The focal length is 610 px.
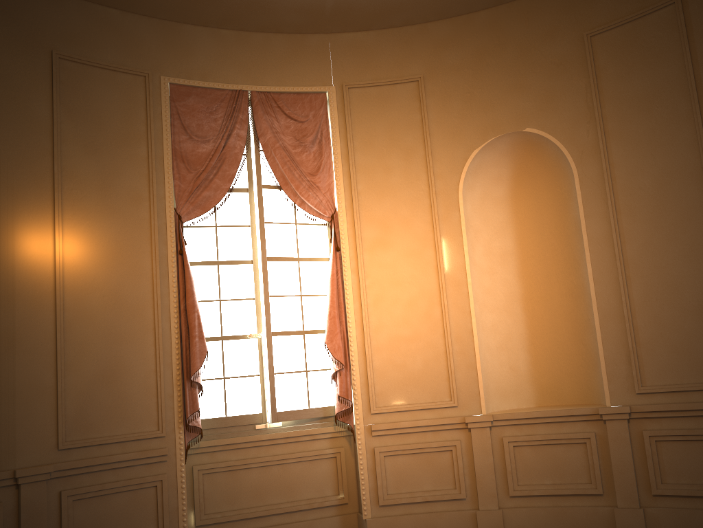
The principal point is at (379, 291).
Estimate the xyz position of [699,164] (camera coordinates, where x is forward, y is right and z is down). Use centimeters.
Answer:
(427, 224, -89)

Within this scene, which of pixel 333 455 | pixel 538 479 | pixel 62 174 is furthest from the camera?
pixel 333 455

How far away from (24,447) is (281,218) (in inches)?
98.7

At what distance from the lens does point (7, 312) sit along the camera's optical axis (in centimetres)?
393

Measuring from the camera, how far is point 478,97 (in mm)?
5123

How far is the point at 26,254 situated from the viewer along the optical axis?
406 centimetres

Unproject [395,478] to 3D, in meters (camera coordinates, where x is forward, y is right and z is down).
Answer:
(4.82, 0.12, 1.48)

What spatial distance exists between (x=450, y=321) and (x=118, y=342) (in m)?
2.52

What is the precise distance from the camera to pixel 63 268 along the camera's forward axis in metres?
4.21

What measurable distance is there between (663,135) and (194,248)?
371 centimetres

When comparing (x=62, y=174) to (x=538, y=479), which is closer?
(x=62, y=174)

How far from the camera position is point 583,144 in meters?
4.76

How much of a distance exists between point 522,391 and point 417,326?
42.1 inches

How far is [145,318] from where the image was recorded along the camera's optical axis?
449 cm

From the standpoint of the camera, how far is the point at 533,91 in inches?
196

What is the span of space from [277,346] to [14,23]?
2.97 metres

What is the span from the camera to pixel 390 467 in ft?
15.9

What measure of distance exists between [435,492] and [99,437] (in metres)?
2.51

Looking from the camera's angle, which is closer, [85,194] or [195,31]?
[85,194]

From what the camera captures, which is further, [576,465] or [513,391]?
[513,391]

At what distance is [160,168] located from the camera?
15.5 feet

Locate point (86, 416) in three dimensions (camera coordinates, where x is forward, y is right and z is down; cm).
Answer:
(415, -200, 85)

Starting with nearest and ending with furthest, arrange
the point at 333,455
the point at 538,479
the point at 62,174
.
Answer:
the point at 62,174 < the point at 538,479 < the point at 333,455
